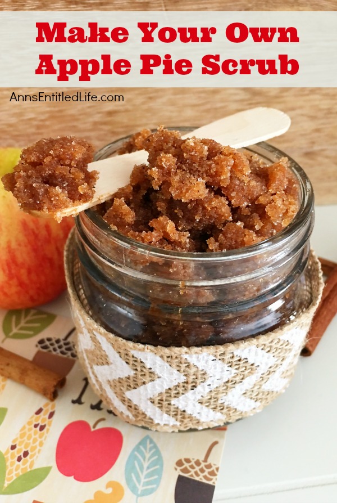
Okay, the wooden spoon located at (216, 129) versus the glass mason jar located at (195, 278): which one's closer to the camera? The glass mason jar is nearer.
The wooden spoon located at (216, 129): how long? That's around 103 millimetres.
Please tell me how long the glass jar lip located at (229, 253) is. around 78 millimetres
